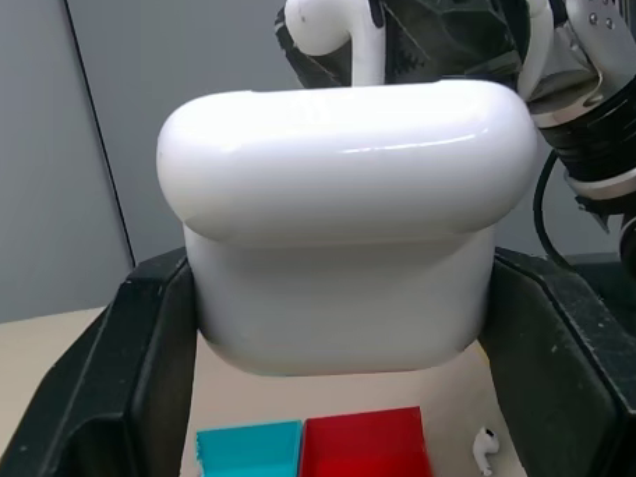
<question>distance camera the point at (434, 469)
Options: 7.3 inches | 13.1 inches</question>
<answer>13.1 inches</answer>
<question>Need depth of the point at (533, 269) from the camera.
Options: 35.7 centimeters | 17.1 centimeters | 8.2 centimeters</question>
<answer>8.2 centimeters</answer>
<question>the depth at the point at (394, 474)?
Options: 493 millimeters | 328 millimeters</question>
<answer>328 millimeters</answer>
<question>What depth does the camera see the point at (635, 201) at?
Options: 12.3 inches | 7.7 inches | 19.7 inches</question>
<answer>12.3 inches</answer>
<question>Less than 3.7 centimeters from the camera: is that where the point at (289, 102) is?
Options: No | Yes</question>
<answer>No</answer>
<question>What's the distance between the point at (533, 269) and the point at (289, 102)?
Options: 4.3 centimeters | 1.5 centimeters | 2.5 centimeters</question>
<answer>4.3 centimeters</answer>
